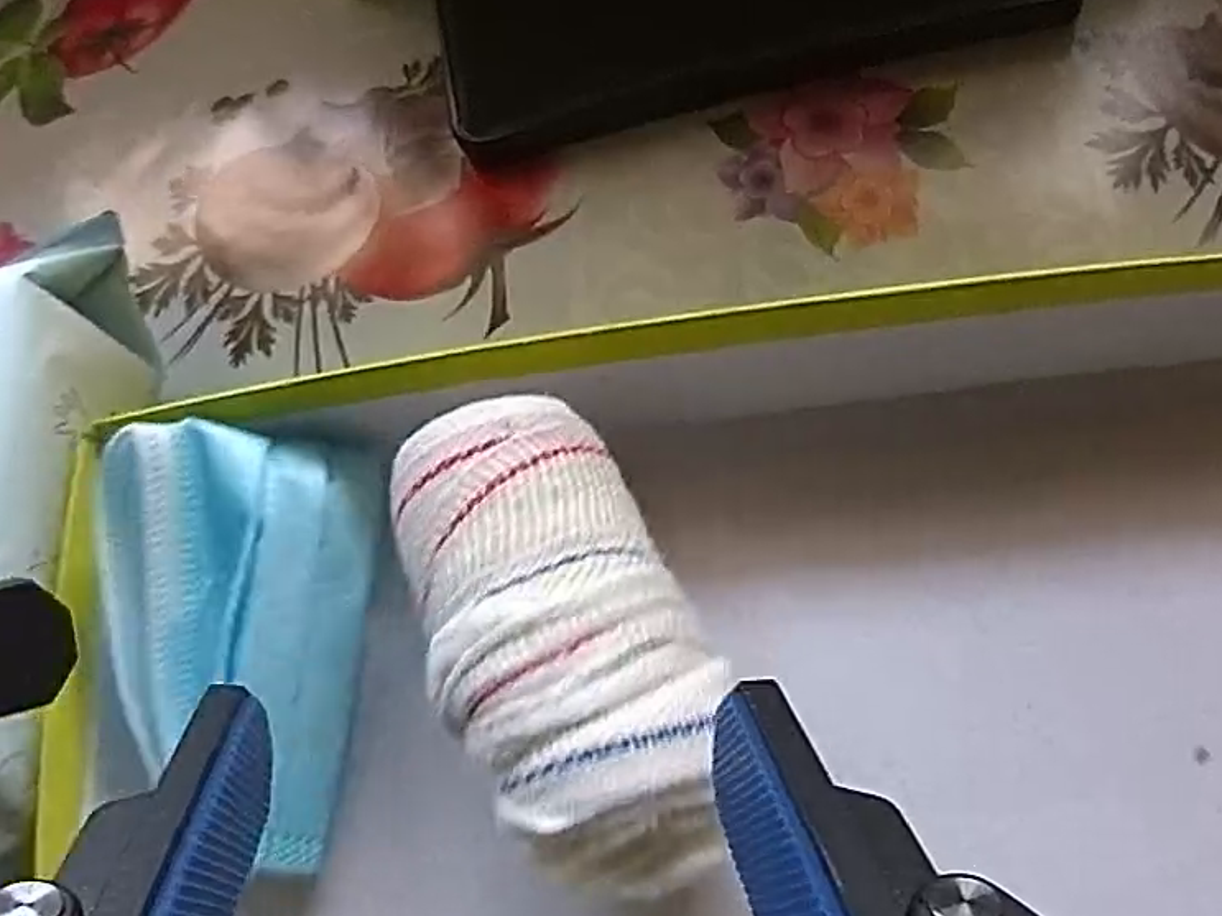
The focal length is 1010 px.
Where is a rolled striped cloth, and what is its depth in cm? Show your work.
Pixel: (555, 629)
Opposite edges: (441, 719), (681, 587)
Size in the image = sqrt((681 - 441)^2 + (719 - 587)^2) = 274 px
True size: about 4.3 cm
Distance from the camera = focal length * true size / size in the image = 1010 * 4.3 / 274 = 15.9 cm
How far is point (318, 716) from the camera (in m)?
0.18
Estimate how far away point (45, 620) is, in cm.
13.4
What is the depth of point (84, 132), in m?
0.30
